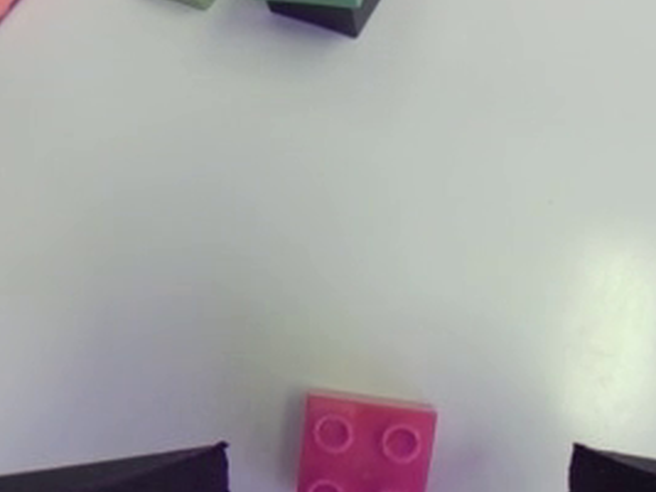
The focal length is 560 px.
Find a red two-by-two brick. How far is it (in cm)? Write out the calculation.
Position in the image: (367, 466)
Edges: (298, 452), (429, 472)
Size in pixels = √((429 - 298)² + (472 - 452)²) = 133 px
Real size ≈ 3.1 cm
Distance from the camera = focal length × real size / size in pixels = 560 × 3.1 / 133 = 13.1 cm
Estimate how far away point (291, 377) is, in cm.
14.9
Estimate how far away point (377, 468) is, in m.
0.129
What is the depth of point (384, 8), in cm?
15.4
